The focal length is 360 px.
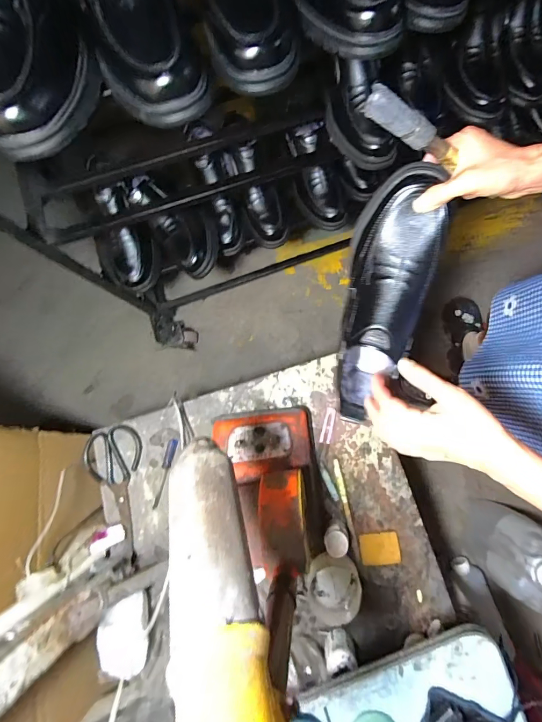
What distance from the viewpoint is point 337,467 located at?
2.386 feet

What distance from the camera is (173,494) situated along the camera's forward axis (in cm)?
35.8

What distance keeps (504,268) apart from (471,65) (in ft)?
2.595

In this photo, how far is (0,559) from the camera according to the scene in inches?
26.40

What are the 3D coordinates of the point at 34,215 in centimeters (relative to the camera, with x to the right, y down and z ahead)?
(-42.0, -27.2, 65.5)

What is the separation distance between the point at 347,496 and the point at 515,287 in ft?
1.663

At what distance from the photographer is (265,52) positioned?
31.2cm

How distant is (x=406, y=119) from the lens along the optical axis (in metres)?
0.273

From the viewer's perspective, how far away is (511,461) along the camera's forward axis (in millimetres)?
299

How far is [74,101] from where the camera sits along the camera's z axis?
1.163 feet

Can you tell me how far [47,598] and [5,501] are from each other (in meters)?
0.192

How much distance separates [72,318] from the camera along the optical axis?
1.217 metres

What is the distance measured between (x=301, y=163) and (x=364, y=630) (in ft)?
2.801

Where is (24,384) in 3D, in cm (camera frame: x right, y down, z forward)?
(-76.0, 4.8, 124.6)

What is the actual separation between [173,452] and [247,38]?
26.39 inches

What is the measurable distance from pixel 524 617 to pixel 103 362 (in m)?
1.425

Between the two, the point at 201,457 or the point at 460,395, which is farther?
the point at 201,457

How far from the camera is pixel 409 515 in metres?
0.709

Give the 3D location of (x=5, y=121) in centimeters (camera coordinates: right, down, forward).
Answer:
(-25.3, -23.5, 33.7)

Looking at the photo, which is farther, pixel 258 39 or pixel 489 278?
pixel 489 278

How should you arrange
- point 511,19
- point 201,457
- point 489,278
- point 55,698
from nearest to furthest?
point 201,457, point 511,19, point 55,698, point 489,278

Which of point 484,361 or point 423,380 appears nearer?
point 423,380

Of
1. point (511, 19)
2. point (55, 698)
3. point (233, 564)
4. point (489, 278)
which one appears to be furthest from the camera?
point (489, 278)
